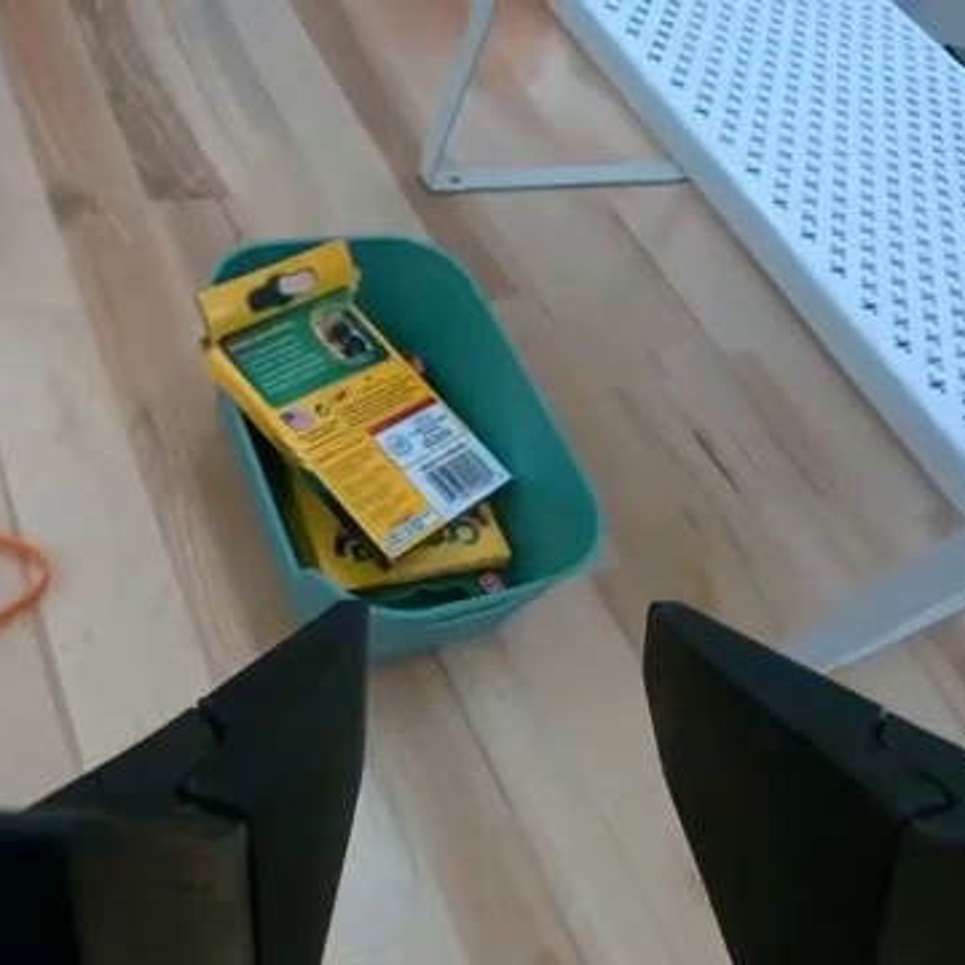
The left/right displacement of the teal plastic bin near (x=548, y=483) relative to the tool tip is 3.2 cm right.
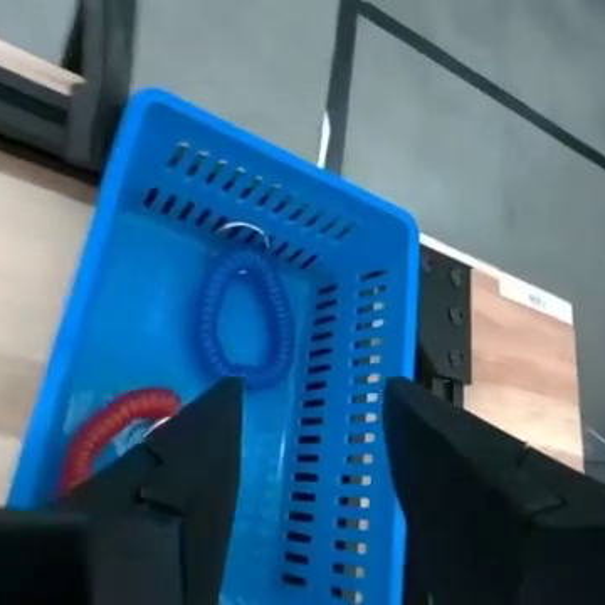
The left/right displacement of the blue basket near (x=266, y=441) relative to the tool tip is 1.0 cm left.
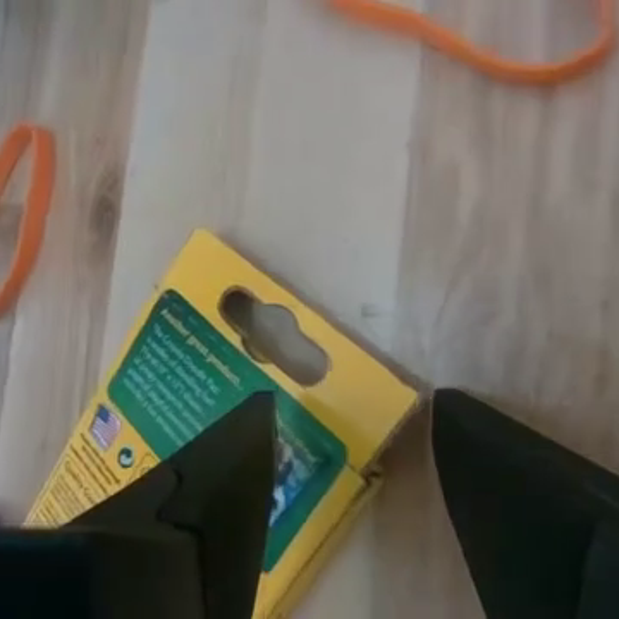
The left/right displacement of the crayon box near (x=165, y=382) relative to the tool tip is 4.3 cm left.
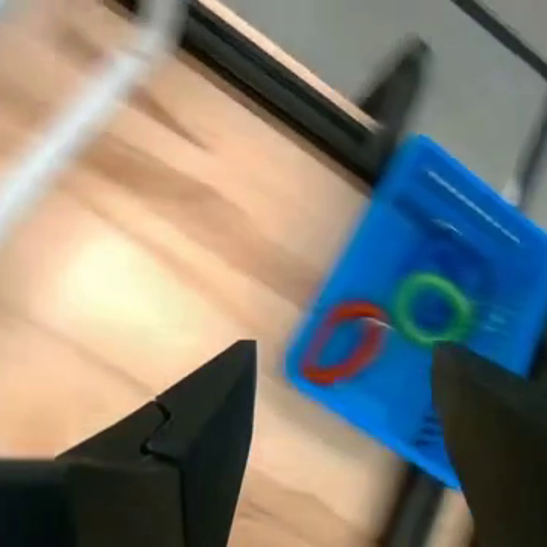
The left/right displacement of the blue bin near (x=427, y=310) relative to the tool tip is 6.8 cm right.
